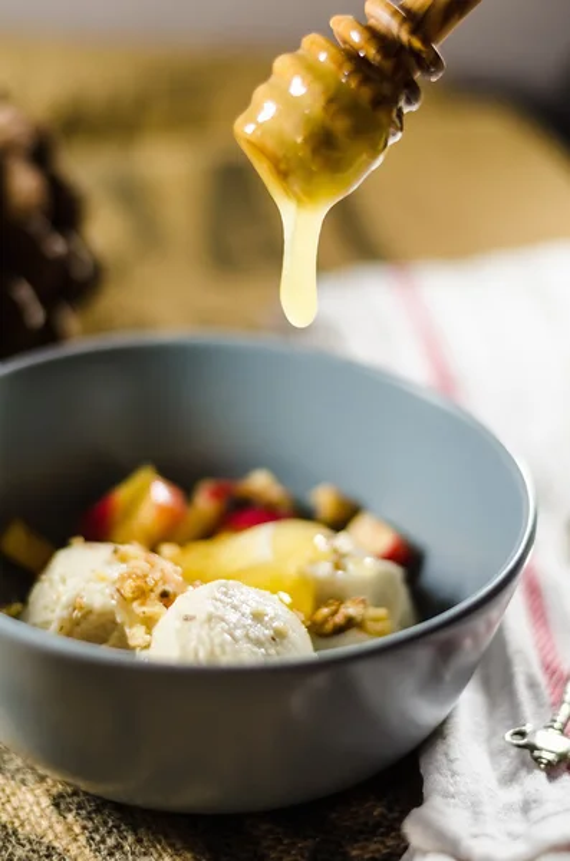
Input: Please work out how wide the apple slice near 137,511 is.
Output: About 2.3 cm across.
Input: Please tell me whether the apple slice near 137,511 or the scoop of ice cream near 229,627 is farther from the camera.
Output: It would be the apple slice.
